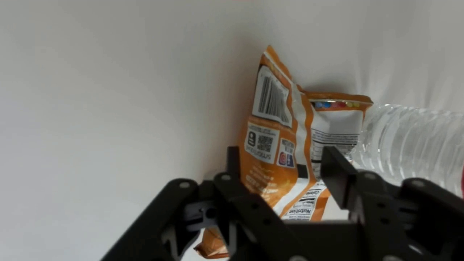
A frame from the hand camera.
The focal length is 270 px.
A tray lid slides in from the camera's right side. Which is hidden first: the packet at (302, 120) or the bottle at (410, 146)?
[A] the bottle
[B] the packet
A
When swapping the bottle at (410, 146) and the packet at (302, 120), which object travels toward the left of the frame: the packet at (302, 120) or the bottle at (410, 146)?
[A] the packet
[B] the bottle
B
